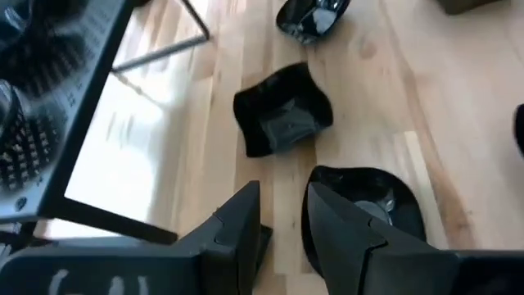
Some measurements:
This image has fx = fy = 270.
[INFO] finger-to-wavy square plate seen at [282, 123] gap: 189 mm.
